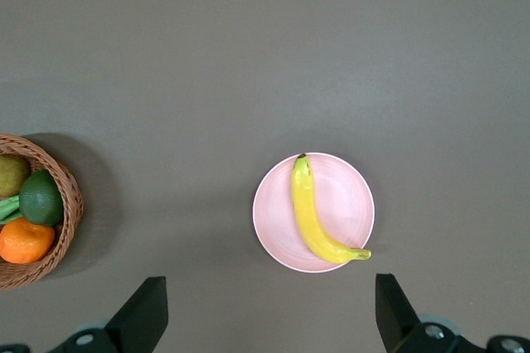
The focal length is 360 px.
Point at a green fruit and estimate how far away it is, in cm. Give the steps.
Pixel: (15, 168)
Edges: (15, 155), (15, 194)
Size in pixels = 194 − 155 = 39 px
True size ≈ 6.2 cm
Depth = focal length × true size / size in pixels = 360 × 6.2 / 39 = 57.2 cm
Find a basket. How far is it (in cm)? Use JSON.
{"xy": [15, 274], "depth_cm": 55.2}
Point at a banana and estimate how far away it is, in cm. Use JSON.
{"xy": [332, 251], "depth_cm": 56.4}
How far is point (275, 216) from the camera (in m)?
0.586
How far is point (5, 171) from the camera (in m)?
0.534
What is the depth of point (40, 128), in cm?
59.9
